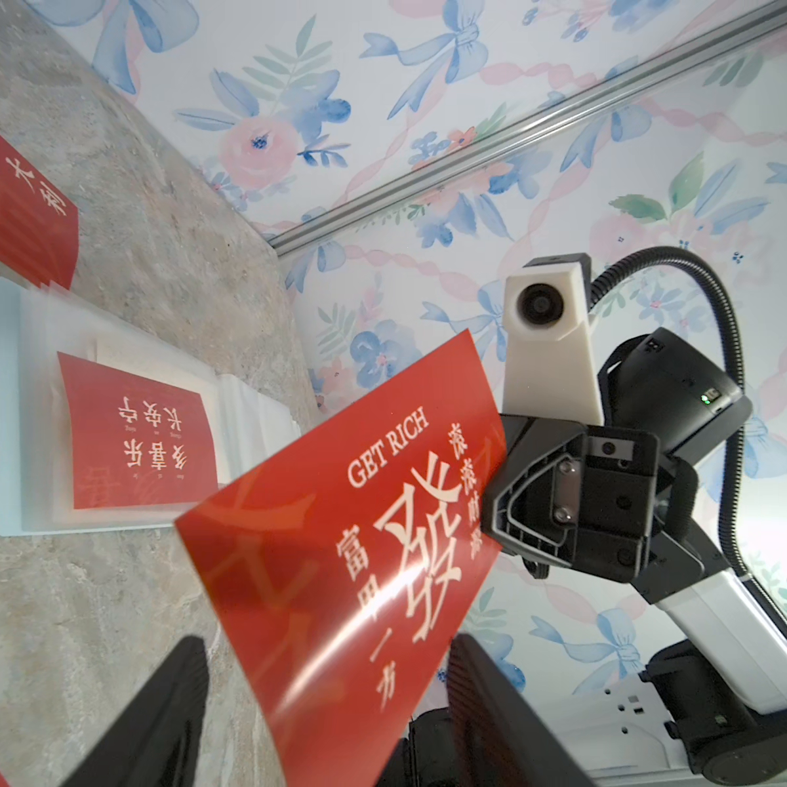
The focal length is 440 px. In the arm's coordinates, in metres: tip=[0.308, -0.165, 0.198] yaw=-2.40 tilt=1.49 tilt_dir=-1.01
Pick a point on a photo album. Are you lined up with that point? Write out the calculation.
Photo album: pixel (8, 422)
Spot straight below the gripper: (299, 656)
Error right in the picture ~ -0.020 m
Error up in the picture ~ 0.140 m
Picture right, in the arm's axes = (cos(yaw), sin(yaw)) = (cos(-2.40), sin(-2.40)) = (-0.737, -0.675)
Picture up, in the arm's axes = (-sin(yaw), cos(yaw)) = (0.675, -0.737)
Move = error right * picture right + error up * picture up = -0.020 * (-0.737, -0.675) + 0.140 * (0.675, -0.737) = (0.109, -0.090) m
Goal = tip + move = (0.308, -0.165) + (0.109, -0.090) = (0.417, -0.255) m
Length of the move = sqrt(0.109**2 + (-0.090)**2) = 0.141 m
Lined up (within 0.02 m)? 0.141 >= 0.02, so no
